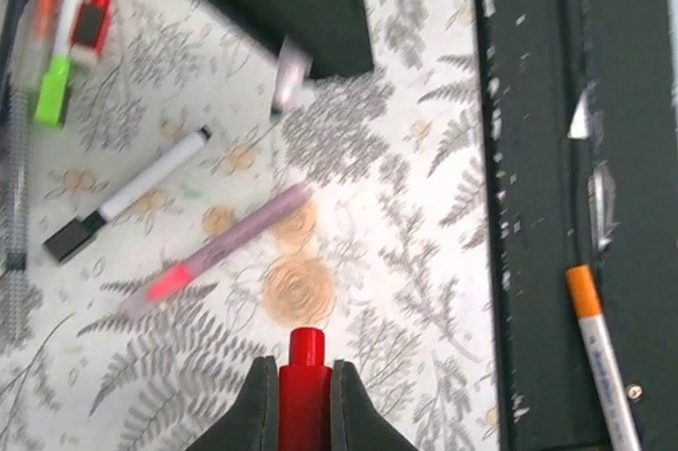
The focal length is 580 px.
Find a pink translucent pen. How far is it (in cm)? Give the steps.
Location: (175, 278)
Endpoints: (125, 313), (308, 189)
Size in the image = sqrt((308 - 125)**2 + (313 - 189)**2) = 221 px
True size ~ 11.8 cm
Distance from the camera = focal length * true size / size in the image = 580 * 11.8 / 221 = 31.0 cm
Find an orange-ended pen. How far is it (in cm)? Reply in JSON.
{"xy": [582, 285], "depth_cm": 33.9}
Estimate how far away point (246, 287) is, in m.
0.319
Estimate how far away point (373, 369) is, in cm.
33.0
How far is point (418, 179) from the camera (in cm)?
33.3
